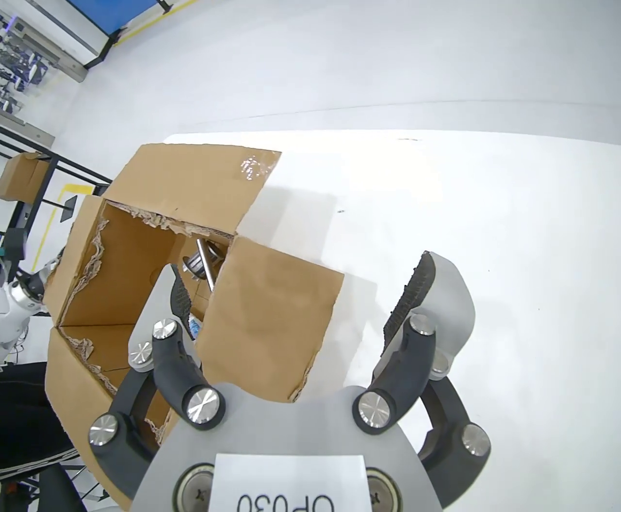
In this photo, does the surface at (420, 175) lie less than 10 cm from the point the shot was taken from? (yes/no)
No

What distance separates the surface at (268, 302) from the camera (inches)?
9.3

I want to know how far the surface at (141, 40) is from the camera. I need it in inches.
100.9

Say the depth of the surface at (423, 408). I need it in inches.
10.5

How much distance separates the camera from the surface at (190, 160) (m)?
0.323

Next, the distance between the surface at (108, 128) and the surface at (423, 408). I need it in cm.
313.5

